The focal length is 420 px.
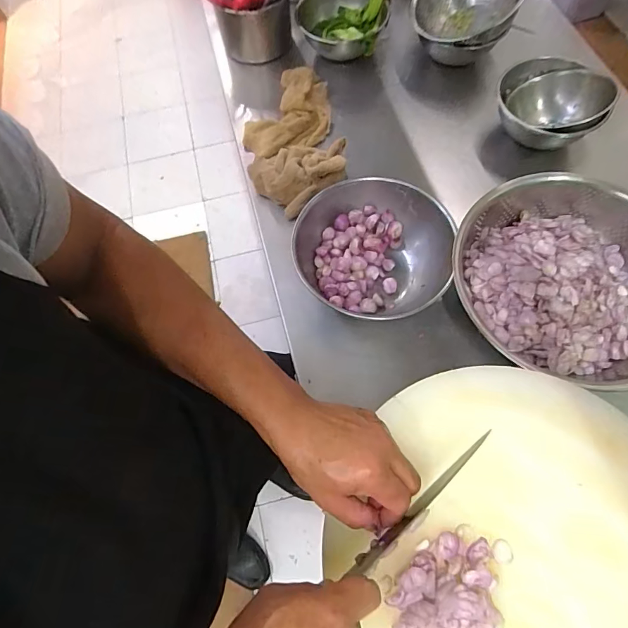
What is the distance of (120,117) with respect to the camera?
236.6 centimetres

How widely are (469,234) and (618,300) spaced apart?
0.206 meters

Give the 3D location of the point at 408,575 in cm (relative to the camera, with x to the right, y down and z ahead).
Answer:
(8.6, 23.7, 38.4)

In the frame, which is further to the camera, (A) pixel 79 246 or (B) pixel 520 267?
(B) pixel 520 267

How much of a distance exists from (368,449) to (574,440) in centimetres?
22.9

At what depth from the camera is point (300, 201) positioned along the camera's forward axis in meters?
0.685

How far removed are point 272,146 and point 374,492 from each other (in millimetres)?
601

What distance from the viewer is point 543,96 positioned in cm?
72.5

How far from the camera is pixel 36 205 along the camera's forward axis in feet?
0.959

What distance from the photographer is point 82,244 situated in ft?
1.198

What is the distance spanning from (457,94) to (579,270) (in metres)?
0.537

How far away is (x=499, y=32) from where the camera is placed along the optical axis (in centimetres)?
73.4

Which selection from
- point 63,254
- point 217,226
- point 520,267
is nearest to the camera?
point 63,254

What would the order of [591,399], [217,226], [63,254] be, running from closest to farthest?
[63,254] → [591,399] → [217,226]

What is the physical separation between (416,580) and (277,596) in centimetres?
14.8

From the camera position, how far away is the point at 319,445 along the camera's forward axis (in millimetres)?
365

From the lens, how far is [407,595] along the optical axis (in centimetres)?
38.2

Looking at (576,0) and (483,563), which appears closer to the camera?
(483,563)

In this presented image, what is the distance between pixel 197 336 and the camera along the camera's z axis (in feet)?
1.271

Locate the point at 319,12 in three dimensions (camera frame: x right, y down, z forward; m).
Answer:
(0.012, -0.612, 0.862)

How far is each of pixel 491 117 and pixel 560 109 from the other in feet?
0.353

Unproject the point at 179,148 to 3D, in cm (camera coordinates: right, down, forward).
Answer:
(-66.4, -82.1, 210.4)

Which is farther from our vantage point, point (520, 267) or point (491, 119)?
point (491, 119)
